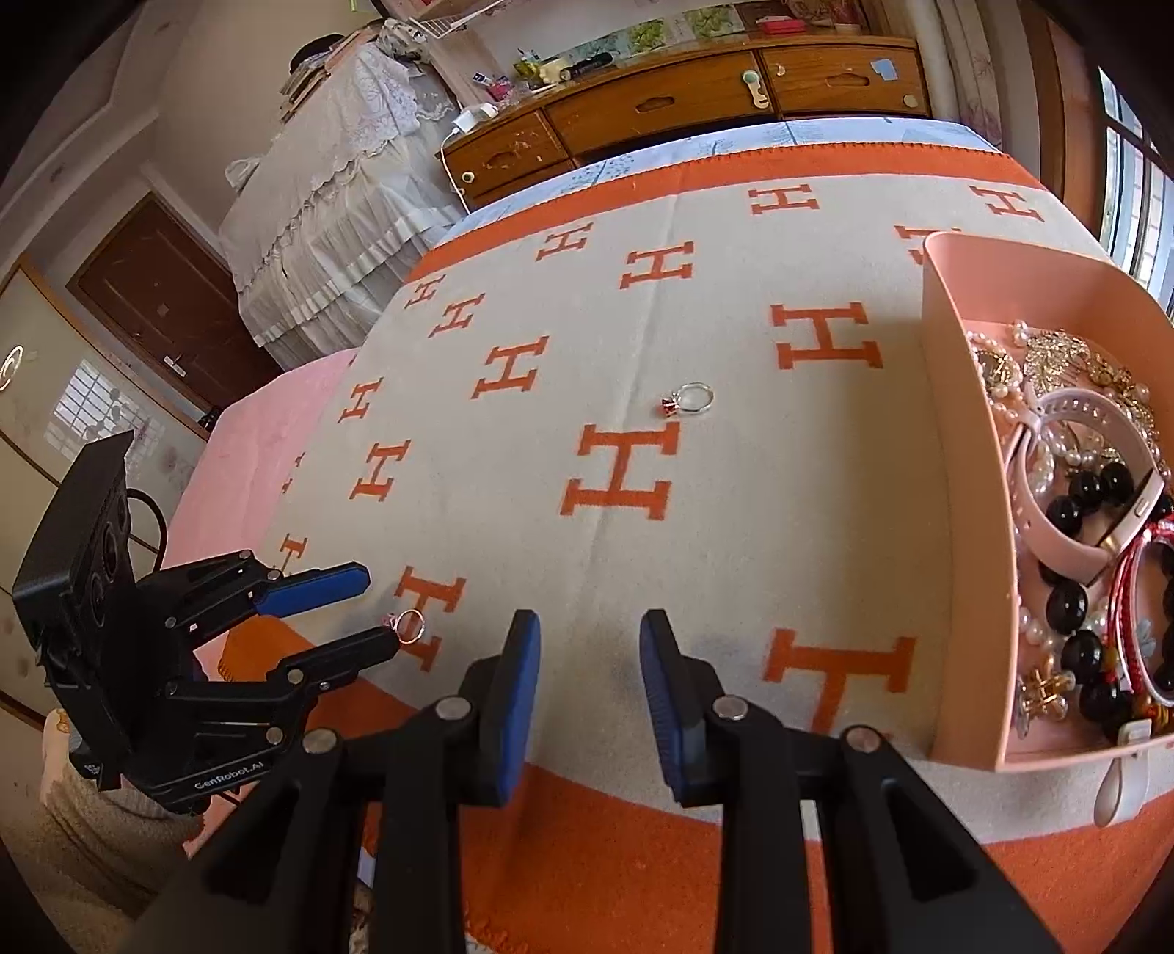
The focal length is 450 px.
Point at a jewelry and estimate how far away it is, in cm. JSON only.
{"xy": [698, 402], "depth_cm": 18.0}
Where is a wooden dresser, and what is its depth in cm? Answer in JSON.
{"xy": [532, 130], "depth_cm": 78.3}
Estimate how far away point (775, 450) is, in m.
0.154
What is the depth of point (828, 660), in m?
0.113
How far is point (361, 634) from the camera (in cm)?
16.6
